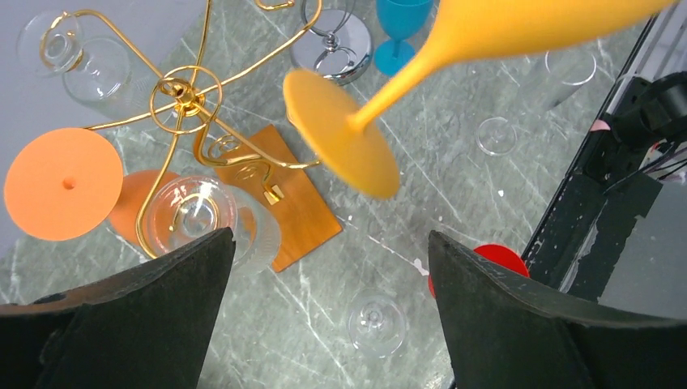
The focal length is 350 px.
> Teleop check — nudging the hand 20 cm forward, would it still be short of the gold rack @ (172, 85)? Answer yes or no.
no
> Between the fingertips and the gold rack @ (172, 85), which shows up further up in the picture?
the gold rack @ (172, 85)
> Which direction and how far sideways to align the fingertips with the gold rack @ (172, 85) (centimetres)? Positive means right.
-11.7
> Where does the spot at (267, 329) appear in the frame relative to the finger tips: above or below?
below
